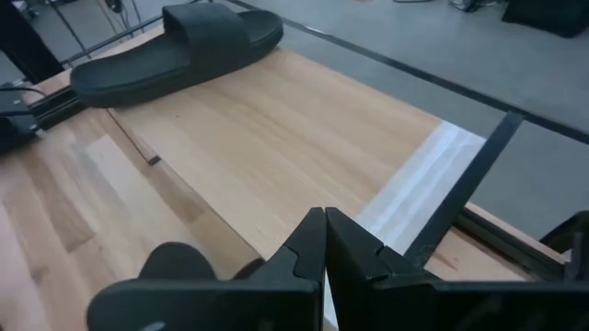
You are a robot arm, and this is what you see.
Calling sorted(objects, key=lambda o: o.y) on pixel coordinates with y pointing down, which is last, the black slide or the white strip?
Answer:
the white strip
Suppose the white strip is centered in the frame; which way should the camera turn to center the black slide instead, left or right?
Answer:
left
After swapping the positions of the black slide and the white strip in an editor, which side of the black slide is the white strip on, left or right?
Answer:
left
